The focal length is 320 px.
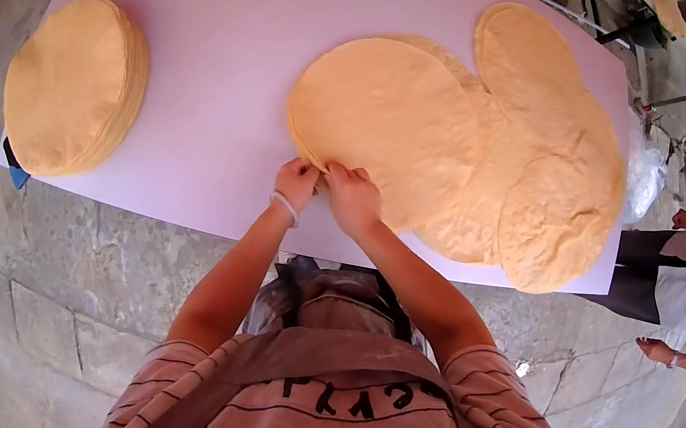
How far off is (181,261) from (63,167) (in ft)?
2.803

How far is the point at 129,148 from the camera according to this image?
0.504m

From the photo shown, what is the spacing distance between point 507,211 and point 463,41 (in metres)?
0.387

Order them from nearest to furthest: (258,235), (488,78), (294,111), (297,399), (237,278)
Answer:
(297,399) < (237,278) < (258,235) < (294,111) < (488,78)

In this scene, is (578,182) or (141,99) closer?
(141,99)

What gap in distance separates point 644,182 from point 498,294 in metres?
0.953

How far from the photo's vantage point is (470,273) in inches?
24.37

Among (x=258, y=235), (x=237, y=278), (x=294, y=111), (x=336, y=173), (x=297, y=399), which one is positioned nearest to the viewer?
(x=297, y=399)

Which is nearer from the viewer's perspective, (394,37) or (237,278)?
(237,278)

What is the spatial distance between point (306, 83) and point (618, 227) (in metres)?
0.969

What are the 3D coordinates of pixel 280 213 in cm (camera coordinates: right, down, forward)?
(-9.0, -0.1, 45.9)

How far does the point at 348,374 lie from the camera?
0.259 m

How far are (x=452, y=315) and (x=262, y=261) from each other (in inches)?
10.25

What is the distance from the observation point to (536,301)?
1479mm

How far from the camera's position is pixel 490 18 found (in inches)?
23.98

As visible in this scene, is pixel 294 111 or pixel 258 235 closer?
pixel 258 235

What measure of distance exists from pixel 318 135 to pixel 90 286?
1.405 metres

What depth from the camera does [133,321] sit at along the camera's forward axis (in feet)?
3.904

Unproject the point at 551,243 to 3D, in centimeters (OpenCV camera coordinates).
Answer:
(51.5, 8.2, 67.4)

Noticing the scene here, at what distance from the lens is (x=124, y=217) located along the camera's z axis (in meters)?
1.187

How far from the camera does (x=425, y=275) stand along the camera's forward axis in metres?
0.413

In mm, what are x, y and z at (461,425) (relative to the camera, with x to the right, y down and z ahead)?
(95, 174, 208)

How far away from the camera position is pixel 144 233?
3.964 ft
